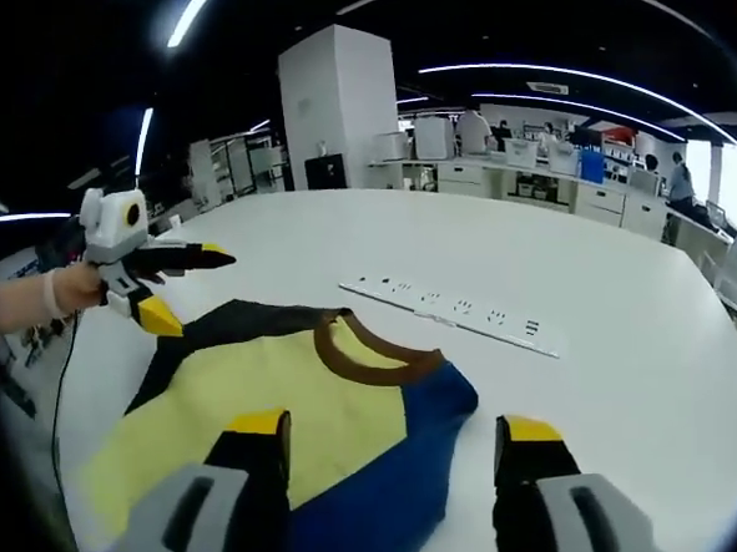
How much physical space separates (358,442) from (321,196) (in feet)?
3.366

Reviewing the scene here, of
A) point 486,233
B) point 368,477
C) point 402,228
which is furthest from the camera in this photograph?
point 402,228

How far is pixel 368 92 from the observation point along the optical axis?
247.8 cm

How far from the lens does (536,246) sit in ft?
1.379

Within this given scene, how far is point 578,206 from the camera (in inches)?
57.57

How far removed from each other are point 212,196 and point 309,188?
3.647 m

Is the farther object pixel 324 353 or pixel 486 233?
pixel 486 233

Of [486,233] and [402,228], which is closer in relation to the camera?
[486,233]

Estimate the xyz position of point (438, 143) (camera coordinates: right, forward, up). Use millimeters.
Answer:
(592, 2058, 1180)

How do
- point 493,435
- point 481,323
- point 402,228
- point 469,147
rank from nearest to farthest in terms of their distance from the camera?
point 493,435
point 481,323
point 402,228
point 469,147

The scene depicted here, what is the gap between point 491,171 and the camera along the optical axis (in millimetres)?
2054

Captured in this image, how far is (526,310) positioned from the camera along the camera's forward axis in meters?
0.269

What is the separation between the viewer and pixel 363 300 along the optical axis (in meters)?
0.336

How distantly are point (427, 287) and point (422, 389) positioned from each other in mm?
170

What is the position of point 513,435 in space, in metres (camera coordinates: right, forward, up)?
(0.054, 0.075, -0.060)

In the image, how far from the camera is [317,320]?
0.982 ft

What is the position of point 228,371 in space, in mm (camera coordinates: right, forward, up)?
(-150, 237, -98)

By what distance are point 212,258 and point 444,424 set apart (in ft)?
0.980

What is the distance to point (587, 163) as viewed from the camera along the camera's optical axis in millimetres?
1379

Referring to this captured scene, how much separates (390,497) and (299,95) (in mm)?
3369

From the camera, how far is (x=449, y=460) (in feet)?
0.455

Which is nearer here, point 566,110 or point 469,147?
point 469,147

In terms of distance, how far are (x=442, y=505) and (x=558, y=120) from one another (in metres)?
7.297
